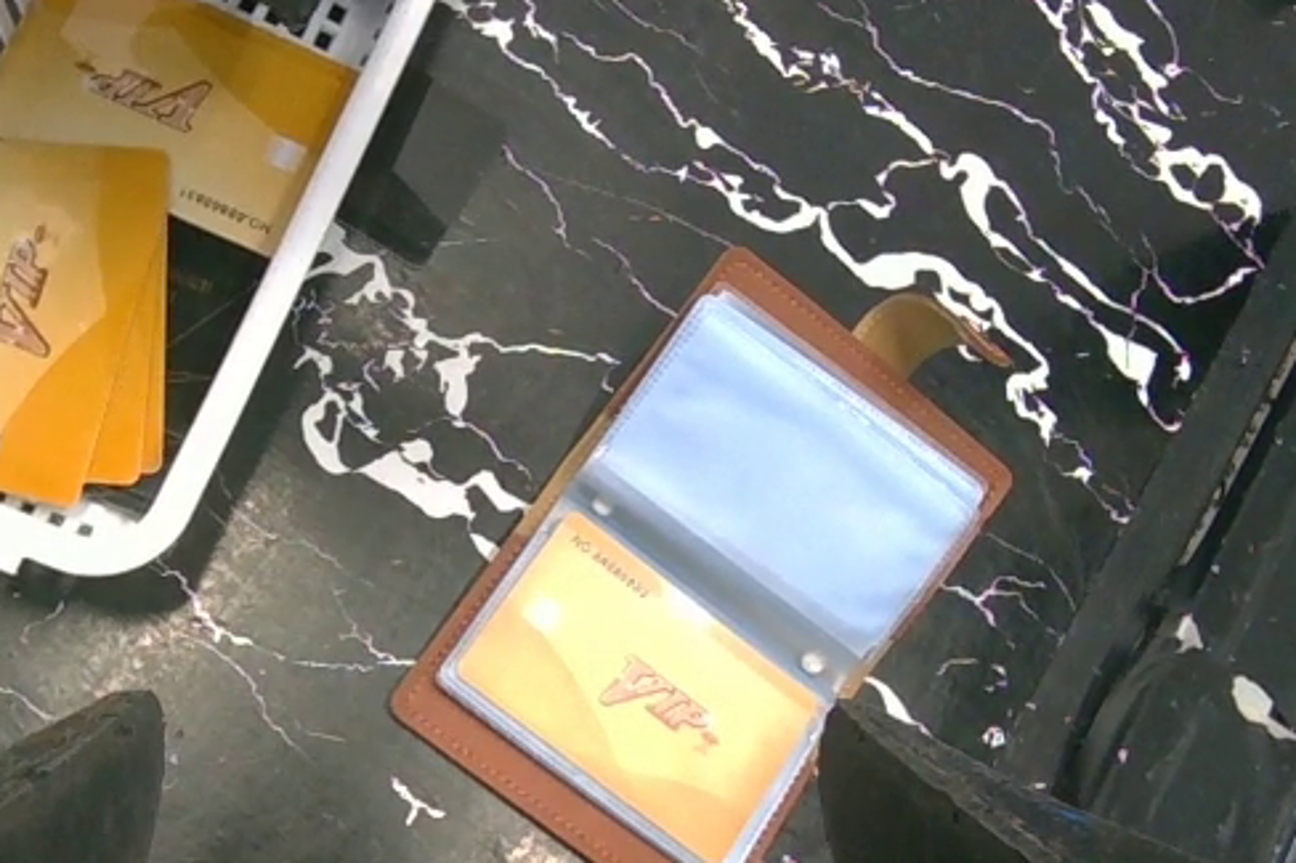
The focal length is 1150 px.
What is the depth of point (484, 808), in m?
0.30
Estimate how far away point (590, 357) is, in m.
0.33
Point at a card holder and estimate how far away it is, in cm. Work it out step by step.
Pixel: (768, 497)
Edges: (544, 826), (884, 367)
Span in the image = √((884 - 544)² + (826 - 367)²) = 571 px
Real span ≈ 15.4 cm
Depth = focal length · real span / span in the image = 1150 · 15.4 / 571 = 31.0 cm
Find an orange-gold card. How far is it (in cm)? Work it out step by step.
Pixel: (596, 667)
Edges: (506, 592), (774, 802)
Span in the image = √((774 - 506)² + (802 - 592)²) = 340 px
Real span ≈ 9.0 cm
Depth = focal length · real span / span in the image = 1150 · 9.0 / 340 = 30.4 cm
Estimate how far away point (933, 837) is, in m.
0.11
